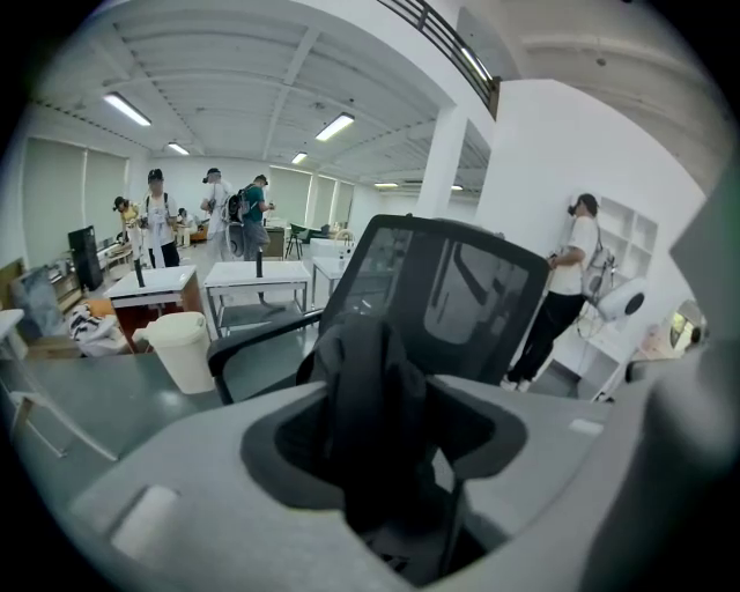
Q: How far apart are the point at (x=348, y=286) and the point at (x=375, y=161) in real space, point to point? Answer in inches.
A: Approx. 184 inches.
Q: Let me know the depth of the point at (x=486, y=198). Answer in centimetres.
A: Approx. 196 centimetres.
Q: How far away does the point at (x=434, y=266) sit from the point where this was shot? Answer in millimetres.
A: Approx. 401 millimetres.
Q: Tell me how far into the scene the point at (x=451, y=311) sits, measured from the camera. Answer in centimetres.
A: Approx. 36 centimetres.
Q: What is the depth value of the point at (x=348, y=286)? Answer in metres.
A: Approx. 0.51 metres.
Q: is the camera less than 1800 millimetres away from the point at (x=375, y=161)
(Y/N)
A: N.
